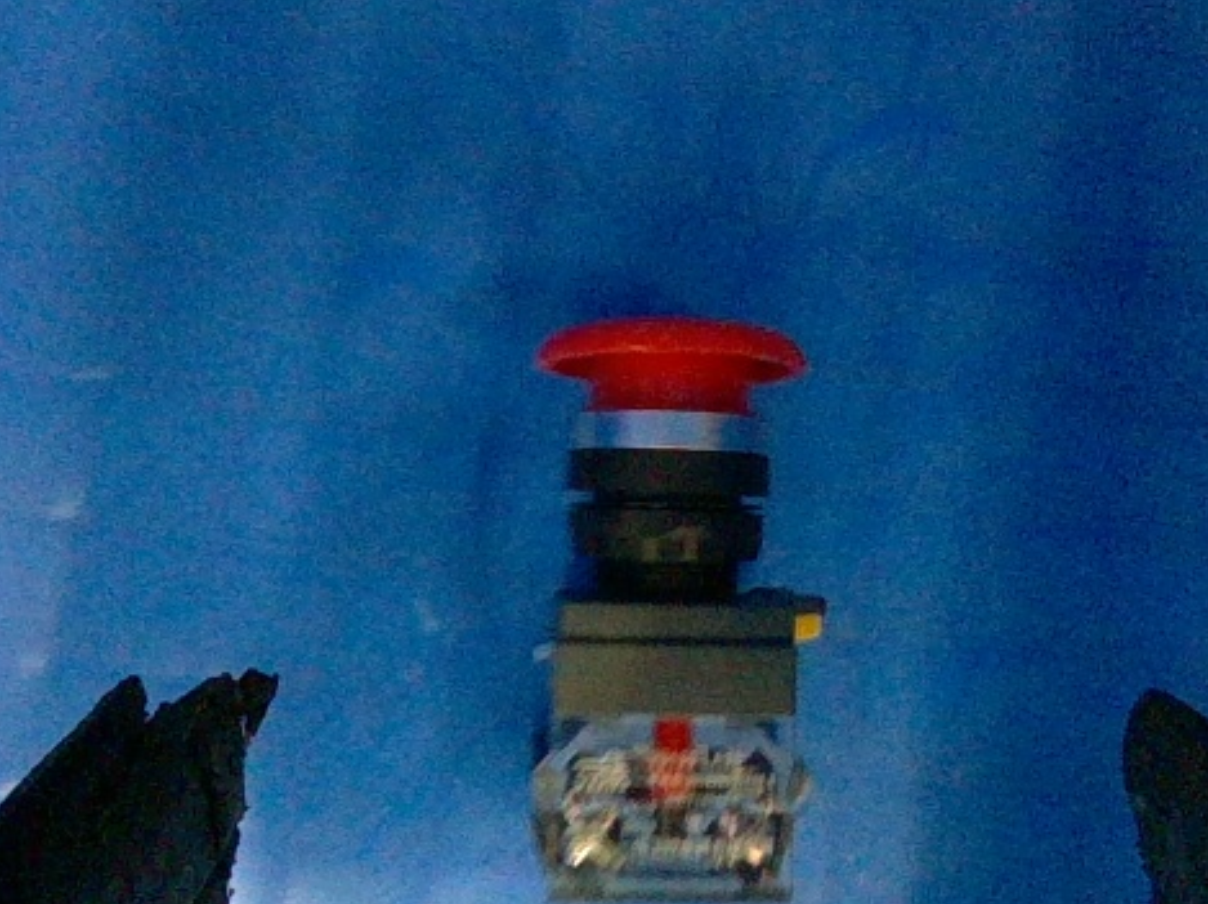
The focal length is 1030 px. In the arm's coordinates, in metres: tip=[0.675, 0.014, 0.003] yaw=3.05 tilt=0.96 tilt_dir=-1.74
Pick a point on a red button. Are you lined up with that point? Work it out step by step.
Red button: pixel (665, 603)
Where the gripper would land if it went straight down: (610, 791)
Offset right in the image: about 0.007 m
Offset up in the image: about 0.027 m
Image right, in the arm's axes = (cos(yaw), sin(yaw)) = (cos(3.05), sin(3.05)) = (-0.996, 0.091)
Image up, in the arm's axes = (-sin(yaw), cos(yaw)) = (-0.091, -0.996)
Move = offset right * image right + offset up * image up = 0.007 * (-0.996, 0.091) + 0.027 * (-0.091, -0.996) = (-0.009, -0.026) m
New position = tip + move = (0.675, 0.014) + (-0.009, -0.026) = (0.666, -0.012) m
Distance to move = sqrt((-0.009)^2 + (-0.026)^2) = 0.028 m
Lined up (within 0.02 m)? 0.028 >= 0.02, so no
